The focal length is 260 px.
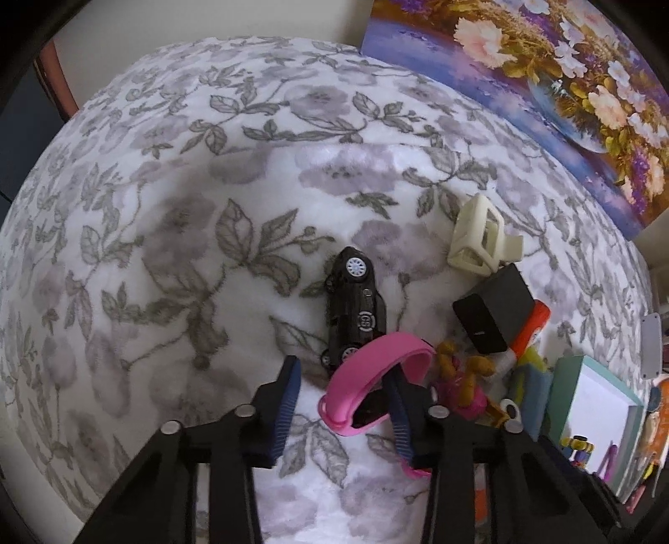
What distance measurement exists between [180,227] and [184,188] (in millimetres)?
33

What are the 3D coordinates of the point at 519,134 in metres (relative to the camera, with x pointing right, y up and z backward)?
(0.249, 0.221, -0.235)

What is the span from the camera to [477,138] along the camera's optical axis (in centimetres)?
21.2

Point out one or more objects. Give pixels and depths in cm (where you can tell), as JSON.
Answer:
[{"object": "toy car", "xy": [356, 306], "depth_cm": 12.2}, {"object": "painting", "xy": [544, 84]}, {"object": "clip", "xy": [481, 239], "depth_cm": 14.2}, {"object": "blanket", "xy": [209, 209], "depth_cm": 15.5}, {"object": "pink watch", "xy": [368, 387], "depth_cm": 9.8}]

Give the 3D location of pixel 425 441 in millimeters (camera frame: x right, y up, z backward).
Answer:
(27, -45, -67)

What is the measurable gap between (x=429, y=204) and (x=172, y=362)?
207 millimetres

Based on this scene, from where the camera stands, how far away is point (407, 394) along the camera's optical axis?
0.088m

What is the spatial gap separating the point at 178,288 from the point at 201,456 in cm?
11.2

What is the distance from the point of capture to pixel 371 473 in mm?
127

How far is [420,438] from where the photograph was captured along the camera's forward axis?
0.068 metres

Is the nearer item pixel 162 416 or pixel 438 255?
pixel 162 416

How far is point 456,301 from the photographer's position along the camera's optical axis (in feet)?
0.498

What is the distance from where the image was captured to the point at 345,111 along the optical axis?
197mm

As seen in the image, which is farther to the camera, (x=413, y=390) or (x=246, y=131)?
(x=246, y=131)

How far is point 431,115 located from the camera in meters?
0.212

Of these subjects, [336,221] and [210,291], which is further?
[336,221]

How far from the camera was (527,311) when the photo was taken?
0.138 metres

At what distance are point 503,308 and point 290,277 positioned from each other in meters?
0.131
